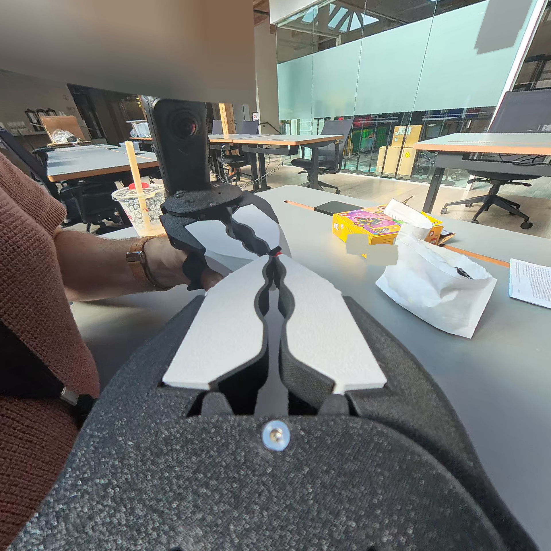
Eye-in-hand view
Q: What distance separates the spot at (218,207) from the camera?
A: 21 cm.
Q: Give me the range from the camera to the spot at (305,114).
A: 459 cm.
Q: So how much further back is the spot at (274,174) than the spot at (376,197), then?
A: 167 cm.
Q: Depth reading at the spot at (345,91)?
A: 383 cm.
Q: If you stretched a string from the spot at (472,140) straight to the spot at (401,93), how long would it be?
A: 252 cm.
Q: distance the spot at (274,174) and the spot at (218,207)
A: 499 cm.
Q: Which would the camera see as farther away: the spot at (472,140) or the spot at (401,93)?
A: The spot at (401,93).
Q: Could you work out the distance between the spot at (345,91) and the spot at (376,197)?
A: 214 cm.
